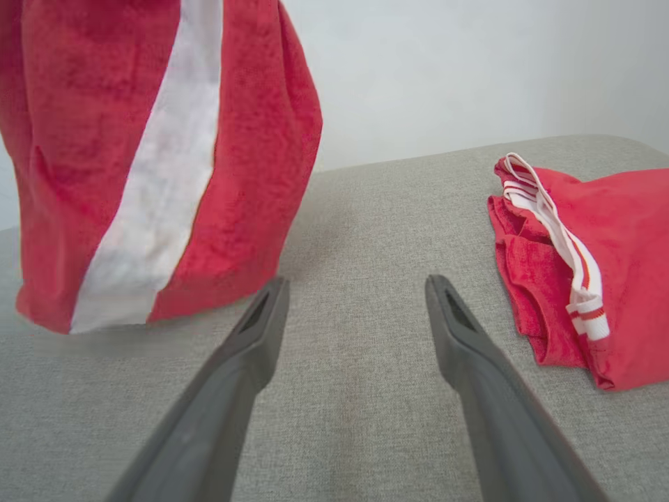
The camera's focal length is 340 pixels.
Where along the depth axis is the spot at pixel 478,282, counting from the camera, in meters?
0.22 m.
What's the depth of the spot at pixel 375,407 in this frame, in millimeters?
173 mm.
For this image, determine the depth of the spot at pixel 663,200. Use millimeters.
207 mm.
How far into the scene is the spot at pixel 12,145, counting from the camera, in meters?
0.18 m.
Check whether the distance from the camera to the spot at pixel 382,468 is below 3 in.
No.
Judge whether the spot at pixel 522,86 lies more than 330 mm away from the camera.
Yes.
